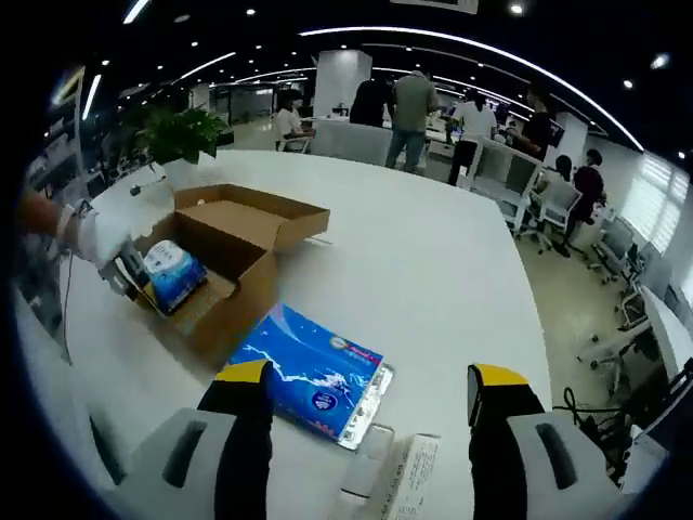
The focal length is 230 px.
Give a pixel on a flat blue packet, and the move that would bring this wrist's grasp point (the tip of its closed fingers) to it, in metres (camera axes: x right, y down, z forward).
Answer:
(314, 374), offset (-0.055, 0.047, 0.066)

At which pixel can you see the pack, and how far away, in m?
(172, 272), 0.274 m

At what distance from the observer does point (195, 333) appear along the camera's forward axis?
18.3 cm

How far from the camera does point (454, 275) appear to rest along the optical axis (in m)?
0.427

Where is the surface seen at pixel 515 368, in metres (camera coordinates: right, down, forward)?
(0.243, 0.165, 0.272)

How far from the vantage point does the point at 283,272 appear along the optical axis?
0.384m

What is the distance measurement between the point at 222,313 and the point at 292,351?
0.093m

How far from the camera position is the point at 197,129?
527mm

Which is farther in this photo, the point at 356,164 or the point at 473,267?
the point at 356,164

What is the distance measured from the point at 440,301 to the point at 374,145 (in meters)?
1.016

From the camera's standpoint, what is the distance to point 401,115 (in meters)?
2.055

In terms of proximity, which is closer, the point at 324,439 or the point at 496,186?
the point at 324,439

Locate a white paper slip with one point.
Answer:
(409,477)

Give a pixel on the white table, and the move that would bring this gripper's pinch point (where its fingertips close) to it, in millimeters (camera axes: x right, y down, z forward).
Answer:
(433,272), offset (129, -40, 301)

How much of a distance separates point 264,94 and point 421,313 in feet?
22.803

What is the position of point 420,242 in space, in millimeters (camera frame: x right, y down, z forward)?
(134, -51, 504)

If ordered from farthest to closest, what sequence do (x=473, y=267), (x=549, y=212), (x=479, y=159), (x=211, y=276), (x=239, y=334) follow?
(x=549, y=212)
(x=479, y=159)
(x=473, y=267)
(x=211, y=276)
(x=239, y=334)

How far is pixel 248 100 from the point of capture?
4589 mm

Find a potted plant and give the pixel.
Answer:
(179, 133)

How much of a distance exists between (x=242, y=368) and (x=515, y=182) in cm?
172.2

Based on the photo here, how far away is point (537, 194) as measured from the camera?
204.2cm

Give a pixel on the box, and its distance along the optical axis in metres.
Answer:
[233,293], 0.233 metres

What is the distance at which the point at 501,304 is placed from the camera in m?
0.377
